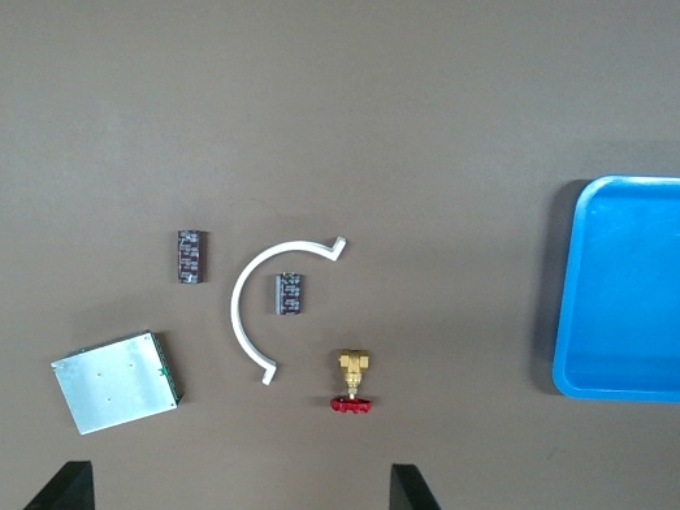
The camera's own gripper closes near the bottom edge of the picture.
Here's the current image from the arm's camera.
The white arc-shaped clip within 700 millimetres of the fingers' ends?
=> Yes
